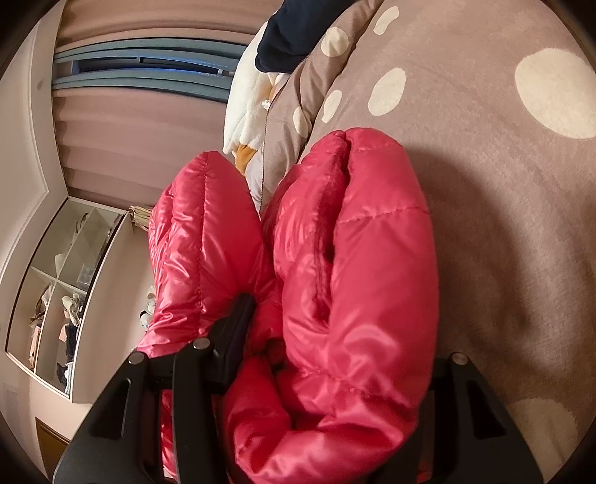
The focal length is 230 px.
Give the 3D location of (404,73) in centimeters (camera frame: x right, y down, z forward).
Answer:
(10.5, -16.7, 16.1)

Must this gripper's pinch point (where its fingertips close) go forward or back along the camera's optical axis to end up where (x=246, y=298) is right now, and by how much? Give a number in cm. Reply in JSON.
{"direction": "back", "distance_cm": 2.4}

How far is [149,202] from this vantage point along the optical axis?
5.053 feet

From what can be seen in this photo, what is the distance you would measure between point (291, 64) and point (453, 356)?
53.9cm

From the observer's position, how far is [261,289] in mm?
114

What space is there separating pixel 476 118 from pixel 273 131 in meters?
0.41

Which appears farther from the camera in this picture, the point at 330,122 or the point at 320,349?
the point at 330,122

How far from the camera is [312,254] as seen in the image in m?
0.09

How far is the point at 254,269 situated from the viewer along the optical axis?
115 millimetres

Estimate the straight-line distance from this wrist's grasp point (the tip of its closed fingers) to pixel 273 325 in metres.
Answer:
0.03

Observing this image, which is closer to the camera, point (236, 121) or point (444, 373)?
point (444, 373)

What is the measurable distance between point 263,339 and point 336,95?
38.4cm

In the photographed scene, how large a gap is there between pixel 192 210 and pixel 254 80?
59.0cm

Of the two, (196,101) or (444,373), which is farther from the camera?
(196,101)

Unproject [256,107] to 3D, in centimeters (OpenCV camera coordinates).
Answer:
(-12.0, -38.5, 55.8)

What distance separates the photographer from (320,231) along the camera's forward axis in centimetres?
8.6

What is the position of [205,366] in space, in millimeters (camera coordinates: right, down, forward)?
(-33, 44, 68)

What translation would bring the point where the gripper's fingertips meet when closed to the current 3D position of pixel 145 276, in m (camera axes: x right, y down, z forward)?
(-1.219, 0.229, 1.383)

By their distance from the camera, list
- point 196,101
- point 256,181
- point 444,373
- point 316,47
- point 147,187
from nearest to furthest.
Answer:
1. point 444,373
2. point 316,47
3. point 256,181
4. point 196,101
5. point 147,187

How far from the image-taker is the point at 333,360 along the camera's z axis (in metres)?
0.07

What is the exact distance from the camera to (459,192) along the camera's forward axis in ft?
0.35

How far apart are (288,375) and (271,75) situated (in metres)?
0.65

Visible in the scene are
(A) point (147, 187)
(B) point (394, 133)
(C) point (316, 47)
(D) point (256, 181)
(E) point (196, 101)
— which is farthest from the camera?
(A) point (147, 187)

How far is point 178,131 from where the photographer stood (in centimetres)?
115.6

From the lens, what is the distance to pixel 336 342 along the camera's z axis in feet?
0.22

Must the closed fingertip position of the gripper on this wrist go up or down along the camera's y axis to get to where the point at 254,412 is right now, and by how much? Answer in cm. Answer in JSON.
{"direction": "down", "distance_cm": 2.0}

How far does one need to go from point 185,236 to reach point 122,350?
70.21 inches
